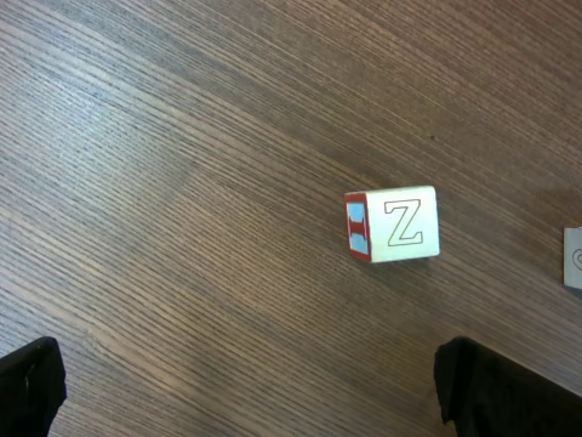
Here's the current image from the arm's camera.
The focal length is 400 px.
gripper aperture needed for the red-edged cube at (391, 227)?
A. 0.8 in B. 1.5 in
B
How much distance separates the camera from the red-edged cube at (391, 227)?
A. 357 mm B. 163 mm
B
